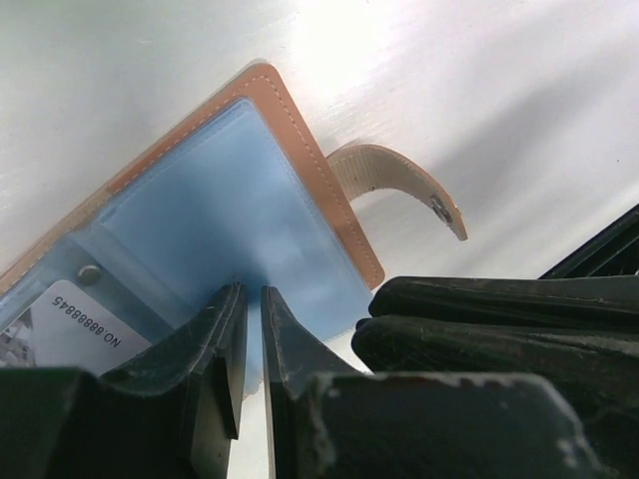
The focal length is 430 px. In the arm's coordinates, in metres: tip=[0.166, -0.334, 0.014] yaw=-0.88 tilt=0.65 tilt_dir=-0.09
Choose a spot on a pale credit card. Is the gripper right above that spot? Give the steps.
Pale credit card: at (67, 333)
Spot straight below the gripper: (242, 282)
Offset right in the image ≈ -0.059 m
Offset up in the image ≈ 0.004 m
Image right, in the arm's axes = (cos(yaw), sin(yaw)) = (cos(-0.88), sin(-0.88)) = (0.637, -0.771)
Image up, in the arm's axes = (-sin(yaw), cos(yaw)) = (0.771, 0.637)
Move = offset right × image right + offset up × image up = -0.059 × (0.637, -0.771) + 0.004 × (0.771, 0.637) = (-0.034, 0.048) m
New position = tip + move = (0.166, -0.334) + (-0.034, 0.048) = (0.132, -0.286) m
Distance to move = √((-0.034)² + 0.048²) = 0.059 m
Lined up (within 0.02 m)? 0.059 ≥ 0.02, so no
